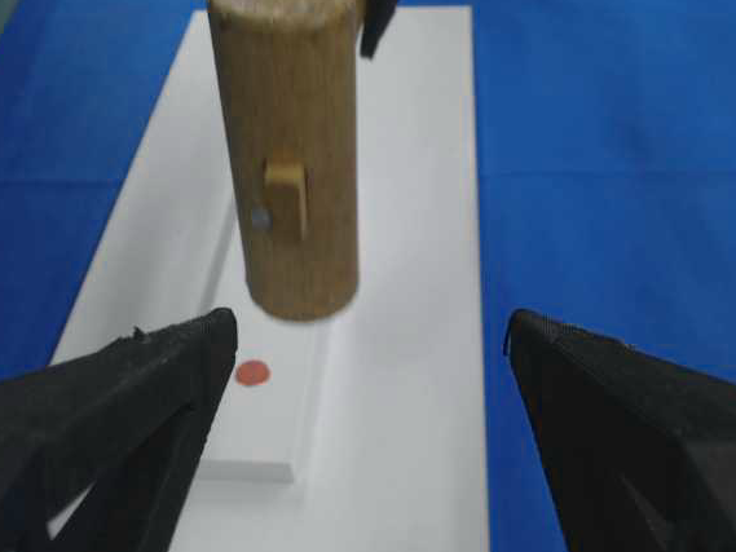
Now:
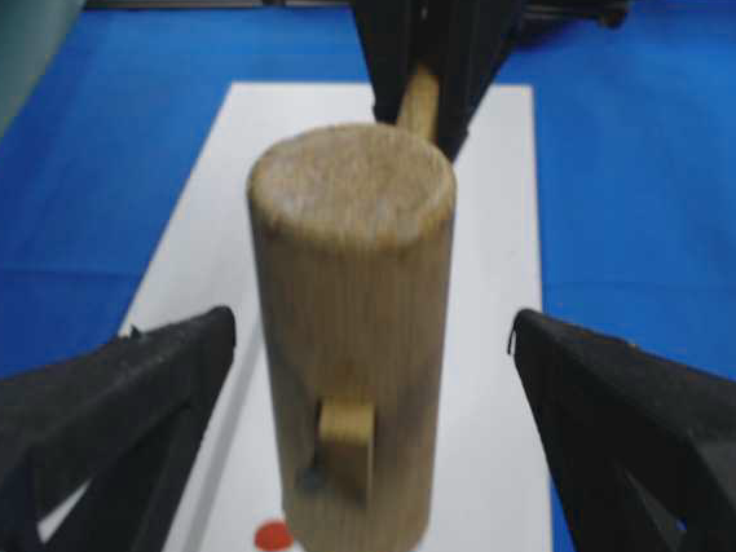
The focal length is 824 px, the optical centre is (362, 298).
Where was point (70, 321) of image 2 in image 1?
[60, 225]
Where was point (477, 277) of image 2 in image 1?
[423, 173]
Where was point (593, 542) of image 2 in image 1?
on the gripper
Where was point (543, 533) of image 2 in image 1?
[479, 374]
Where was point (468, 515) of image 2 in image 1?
[416, 363]
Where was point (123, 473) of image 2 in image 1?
on the gripper
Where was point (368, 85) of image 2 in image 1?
hidden
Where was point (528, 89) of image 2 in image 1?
[467, 9]
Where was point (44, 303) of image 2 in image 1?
[35, 211]
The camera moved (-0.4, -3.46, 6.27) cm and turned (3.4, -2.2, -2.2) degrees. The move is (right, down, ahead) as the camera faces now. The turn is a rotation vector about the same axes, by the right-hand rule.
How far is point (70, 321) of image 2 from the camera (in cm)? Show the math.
Match in image 1: (60, 225)
Lens distortion: small
Corrected for the turn = (60, 225) rotated by (-3.4, 2.2, 2.2) degrees = (99, 264)
Parallax in y = 264 - 321 = -57 px
Pixels from centre = 264 - 298 = -34 px
Depth = (focal length * move down - pixels from centre * move ahead) / parallax = (824 * (-3.46) - (-34) * 6.27) / (-57) = (-2851.04 - (-213.18)) / (-57) = -2637.86 / (-57) = 46.3 cm
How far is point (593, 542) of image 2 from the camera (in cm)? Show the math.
Match in image 1: it moves with the camera, so can't triangulate
Depth by eye: about 12.5 cm
